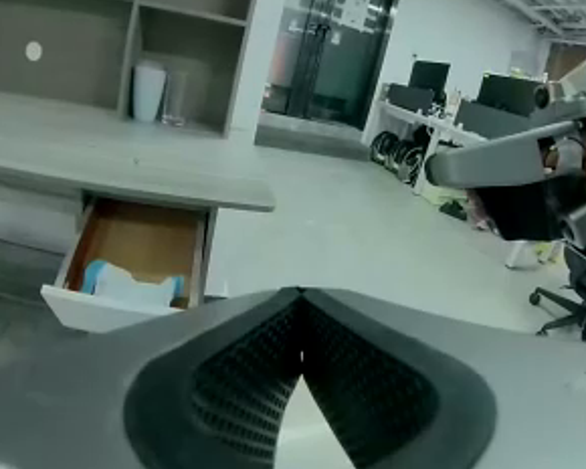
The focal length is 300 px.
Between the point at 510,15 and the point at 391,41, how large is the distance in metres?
2.265

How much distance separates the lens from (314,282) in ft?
4.851

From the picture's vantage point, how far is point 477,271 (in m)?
1.858

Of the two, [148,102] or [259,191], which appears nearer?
[259,191]

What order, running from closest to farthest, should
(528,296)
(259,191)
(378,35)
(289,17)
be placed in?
(259,191) < (528,296) < (289,17) < (378,35)

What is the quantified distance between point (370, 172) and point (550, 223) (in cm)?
318.0

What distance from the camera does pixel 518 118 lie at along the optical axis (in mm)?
1790

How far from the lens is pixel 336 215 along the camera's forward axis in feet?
7.076

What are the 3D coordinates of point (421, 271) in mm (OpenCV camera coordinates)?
(733, 240, 1740)

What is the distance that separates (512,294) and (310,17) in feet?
10.773

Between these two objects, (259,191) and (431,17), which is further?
(431,17)

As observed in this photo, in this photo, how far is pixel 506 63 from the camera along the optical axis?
359.8 centimetres

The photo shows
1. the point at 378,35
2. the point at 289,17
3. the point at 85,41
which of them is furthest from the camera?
the point at 378,35

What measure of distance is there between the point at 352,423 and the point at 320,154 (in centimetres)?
346.9

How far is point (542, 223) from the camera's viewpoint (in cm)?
20.7

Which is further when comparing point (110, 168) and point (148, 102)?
point (148, 102)

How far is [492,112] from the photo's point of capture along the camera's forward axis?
6.612 ft

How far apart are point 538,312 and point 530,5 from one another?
4.480 m

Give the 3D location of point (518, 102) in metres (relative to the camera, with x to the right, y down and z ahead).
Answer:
(1.728, -0.897, 1.833)

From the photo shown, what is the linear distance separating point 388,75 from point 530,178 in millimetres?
3872

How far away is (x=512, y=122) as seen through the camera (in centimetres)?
184.3

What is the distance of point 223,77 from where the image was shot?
0.721 m

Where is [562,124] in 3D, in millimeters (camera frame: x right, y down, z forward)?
(173, -58, 147)
